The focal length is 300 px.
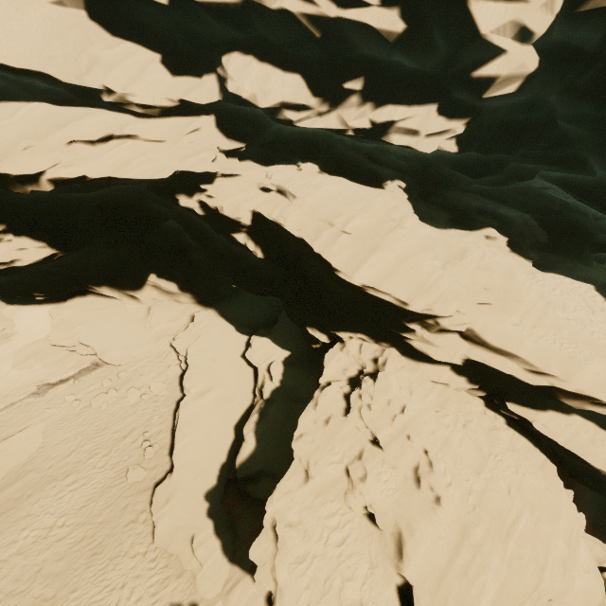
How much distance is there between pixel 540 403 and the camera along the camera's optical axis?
11133 mm

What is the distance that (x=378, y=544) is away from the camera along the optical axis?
8094 mm

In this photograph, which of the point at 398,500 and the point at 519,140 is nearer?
the point at 398,500

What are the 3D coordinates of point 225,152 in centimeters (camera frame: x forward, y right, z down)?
(1255, -320, -621)

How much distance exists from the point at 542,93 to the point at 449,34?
480 centimetres

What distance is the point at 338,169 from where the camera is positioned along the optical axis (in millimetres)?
13336

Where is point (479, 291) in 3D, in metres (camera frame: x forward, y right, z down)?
(10.73, 6.26, -0.42)

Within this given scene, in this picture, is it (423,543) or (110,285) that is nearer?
(423,543)

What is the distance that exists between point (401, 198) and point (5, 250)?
58.7ft

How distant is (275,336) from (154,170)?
11.5 m

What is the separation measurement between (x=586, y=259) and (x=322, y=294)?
538 inches

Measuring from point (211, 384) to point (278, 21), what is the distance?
1541 cm

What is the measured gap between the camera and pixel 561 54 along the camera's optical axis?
9672 millimetres

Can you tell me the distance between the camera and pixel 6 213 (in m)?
12.2

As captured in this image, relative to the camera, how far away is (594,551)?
10164 mm

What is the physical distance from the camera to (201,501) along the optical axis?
11.8 meters

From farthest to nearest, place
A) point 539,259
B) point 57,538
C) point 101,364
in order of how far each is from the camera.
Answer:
point 101,364 > point 539,259 > point 57,538

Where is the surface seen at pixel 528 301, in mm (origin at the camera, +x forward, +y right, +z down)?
(11195, 8344, -52)

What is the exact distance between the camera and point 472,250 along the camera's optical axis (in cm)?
1208

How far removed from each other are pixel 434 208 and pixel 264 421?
12555mm

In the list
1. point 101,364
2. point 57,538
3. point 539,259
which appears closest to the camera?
point 57,538

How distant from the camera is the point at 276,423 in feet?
44.9

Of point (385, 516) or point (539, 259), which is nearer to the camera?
point (385, 516)
